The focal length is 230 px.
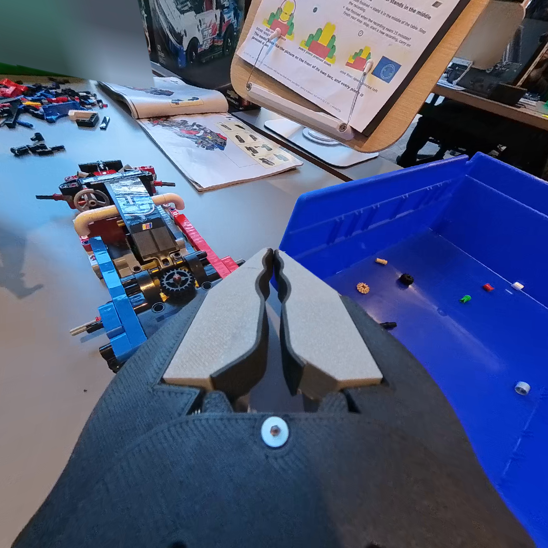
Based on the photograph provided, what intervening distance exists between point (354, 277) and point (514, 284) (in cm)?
20.2

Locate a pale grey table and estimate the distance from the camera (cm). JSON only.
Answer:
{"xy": [267, 207], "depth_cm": 30.8}

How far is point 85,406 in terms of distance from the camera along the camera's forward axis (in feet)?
0.465

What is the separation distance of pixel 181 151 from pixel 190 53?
42.5cm

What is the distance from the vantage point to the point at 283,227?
28.7 cm

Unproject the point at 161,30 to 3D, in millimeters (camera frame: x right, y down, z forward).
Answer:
(-298, -644, 608)

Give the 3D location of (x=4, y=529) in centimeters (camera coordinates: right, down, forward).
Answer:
(-12.6, 11.9, 10.8)

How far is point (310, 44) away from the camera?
35.9 centimetres

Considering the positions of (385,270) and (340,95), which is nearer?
(385,270)

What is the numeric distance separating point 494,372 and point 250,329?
0.788 ft

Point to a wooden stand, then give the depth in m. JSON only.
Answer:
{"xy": [394, 118], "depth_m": 0.326}

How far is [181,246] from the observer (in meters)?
0.171

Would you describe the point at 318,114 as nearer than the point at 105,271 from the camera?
No

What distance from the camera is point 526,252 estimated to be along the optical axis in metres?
0.262

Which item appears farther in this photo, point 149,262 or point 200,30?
point 200,30

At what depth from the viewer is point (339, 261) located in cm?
23.2

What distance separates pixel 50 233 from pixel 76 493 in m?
0.266

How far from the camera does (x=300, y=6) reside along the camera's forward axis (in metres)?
0.358

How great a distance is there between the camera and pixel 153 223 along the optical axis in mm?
160
